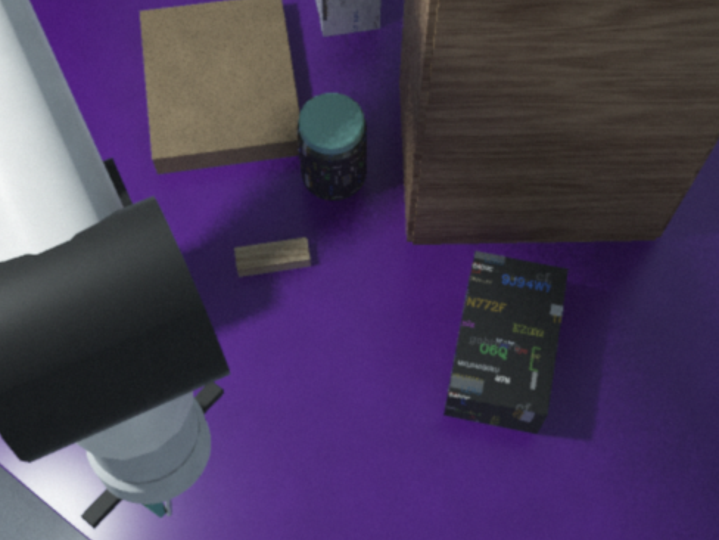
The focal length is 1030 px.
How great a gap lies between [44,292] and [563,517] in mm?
698

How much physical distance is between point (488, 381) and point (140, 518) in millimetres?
357

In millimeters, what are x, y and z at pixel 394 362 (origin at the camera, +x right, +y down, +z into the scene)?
(35, 94, 1056)

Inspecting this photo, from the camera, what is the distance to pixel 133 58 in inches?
47.73

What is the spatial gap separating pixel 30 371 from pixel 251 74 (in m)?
0.797

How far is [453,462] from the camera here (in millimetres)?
1013

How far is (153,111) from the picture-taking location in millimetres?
1141

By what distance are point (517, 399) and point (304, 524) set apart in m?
0.236

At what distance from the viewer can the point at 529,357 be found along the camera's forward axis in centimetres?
98.7

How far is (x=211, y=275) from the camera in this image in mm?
1097

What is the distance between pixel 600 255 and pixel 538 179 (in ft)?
0.541

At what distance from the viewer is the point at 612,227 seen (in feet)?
3.556

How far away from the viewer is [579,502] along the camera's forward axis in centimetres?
99.6

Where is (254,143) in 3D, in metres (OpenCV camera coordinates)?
(-0.115, -0.137, 1.124)

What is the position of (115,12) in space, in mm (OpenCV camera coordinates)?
(-292, -308, 1240)

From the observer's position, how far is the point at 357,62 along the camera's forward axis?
121.0 centimetres

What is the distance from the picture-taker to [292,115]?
1.139m

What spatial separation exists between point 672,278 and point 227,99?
20.56 inches
